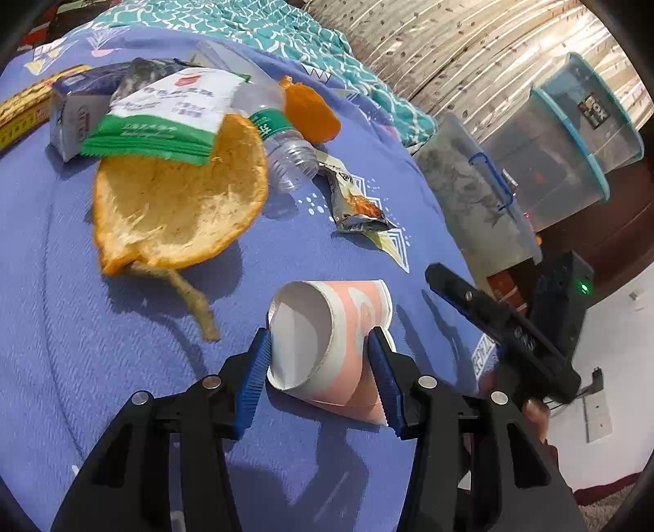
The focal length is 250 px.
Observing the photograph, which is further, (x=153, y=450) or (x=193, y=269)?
(x=193, y=269)

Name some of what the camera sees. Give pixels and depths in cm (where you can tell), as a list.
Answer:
- clear plastic bottle (282, 151)
- purple bedspread (122, 368): 7.7 cm
- crumpled foil sachet (351, 201): 22.0 cm
- small carton (69, 114)

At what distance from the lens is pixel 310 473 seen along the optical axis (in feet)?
0.341

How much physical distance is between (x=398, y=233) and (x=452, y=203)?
41.4 cm

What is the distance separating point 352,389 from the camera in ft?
0.356

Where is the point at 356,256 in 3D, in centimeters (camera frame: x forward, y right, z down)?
(21.4, 3.1, -1.6)

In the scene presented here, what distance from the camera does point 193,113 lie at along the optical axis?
86 mm

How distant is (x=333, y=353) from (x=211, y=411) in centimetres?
5.6

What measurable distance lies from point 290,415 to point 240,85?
0.191 m

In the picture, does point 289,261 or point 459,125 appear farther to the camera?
point 459,125

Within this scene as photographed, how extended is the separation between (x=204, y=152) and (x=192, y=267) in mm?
61

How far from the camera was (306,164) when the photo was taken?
16.4 cm

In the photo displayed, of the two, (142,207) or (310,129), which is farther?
(310,129)

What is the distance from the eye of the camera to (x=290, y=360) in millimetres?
112

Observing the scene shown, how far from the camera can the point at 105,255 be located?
7.3 centimetres

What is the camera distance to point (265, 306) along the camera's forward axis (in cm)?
13.9

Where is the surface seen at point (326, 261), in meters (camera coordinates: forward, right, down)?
(0.188, 0.004, -0.010)

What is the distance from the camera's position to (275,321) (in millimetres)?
127
